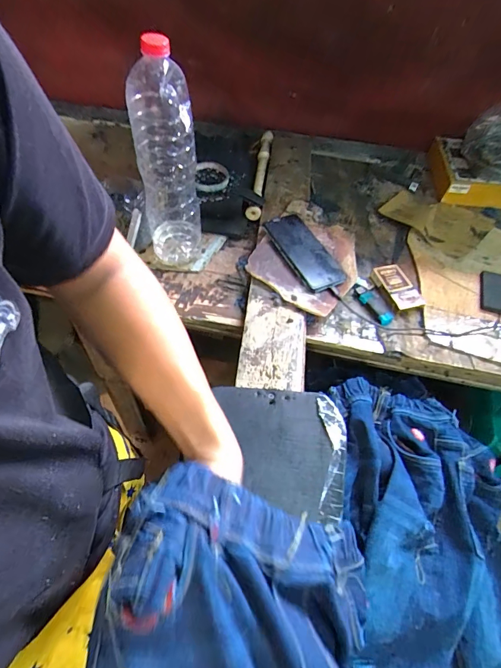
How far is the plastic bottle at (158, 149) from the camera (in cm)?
56.3
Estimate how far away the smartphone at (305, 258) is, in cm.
65.2
